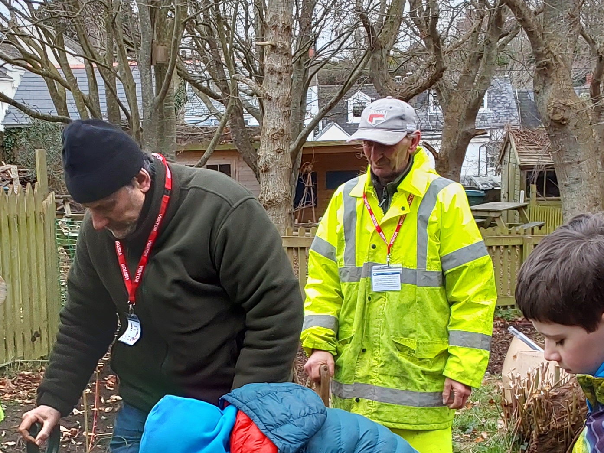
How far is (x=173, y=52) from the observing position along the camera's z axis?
12853mm

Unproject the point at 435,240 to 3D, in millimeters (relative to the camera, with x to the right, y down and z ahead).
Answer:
(527, 61, 3762)

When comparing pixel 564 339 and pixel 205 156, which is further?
pixel 205 156

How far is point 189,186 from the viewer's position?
9.49 feet

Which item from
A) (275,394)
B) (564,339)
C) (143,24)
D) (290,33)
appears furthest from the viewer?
(143,24)

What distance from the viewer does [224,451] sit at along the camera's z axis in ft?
7.08

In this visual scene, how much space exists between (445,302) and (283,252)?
3.49ft

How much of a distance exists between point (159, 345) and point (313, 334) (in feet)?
3.74

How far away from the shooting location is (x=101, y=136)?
266 cm

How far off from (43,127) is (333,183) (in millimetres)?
8968

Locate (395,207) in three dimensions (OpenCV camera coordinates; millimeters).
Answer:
(371, -69, 3800)

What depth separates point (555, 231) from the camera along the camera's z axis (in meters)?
1.92

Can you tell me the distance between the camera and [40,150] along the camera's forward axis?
1192 cm

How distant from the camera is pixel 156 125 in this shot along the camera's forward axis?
13.3 metres

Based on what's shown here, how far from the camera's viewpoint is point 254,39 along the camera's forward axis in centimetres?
1559

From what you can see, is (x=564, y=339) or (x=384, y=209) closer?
(x=564, y=339)

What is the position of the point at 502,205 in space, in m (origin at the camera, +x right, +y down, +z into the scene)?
(3.76, -0.36, 18.02)

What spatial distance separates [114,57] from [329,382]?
10286mm

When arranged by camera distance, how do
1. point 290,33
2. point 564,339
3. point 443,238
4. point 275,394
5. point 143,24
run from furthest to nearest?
point 143,24 → point 290,33 → point 443,238 → point 275,394 → point 564,339

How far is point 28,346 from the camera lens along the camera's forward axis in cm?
861

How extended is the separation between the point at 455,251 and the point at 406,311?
306 mm

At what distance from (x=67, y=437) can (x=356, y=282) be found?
308cm
